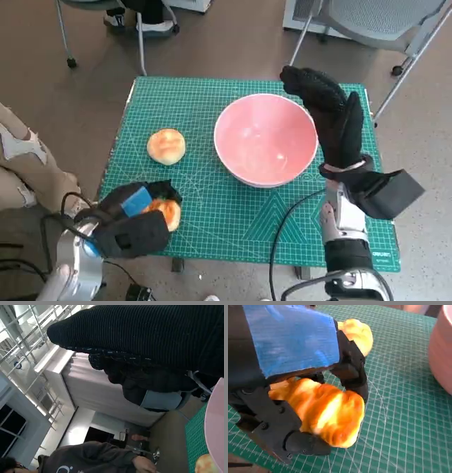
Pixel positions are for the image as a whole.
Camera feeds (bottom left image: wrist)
distance camera the seated person at (95, 459)
In centimeters, please.
82.0

I want the one farther from the camera, the surface at (102, 331) or the surface at (220, 388).
surface at (220, 388)

Determine the distance from the seated person at (95, 459) to the surface at (55, 458). In centimeters, please.
21.9

How far does the camera sit from the surface at (55, 458)? In centimeters, please.
78.1

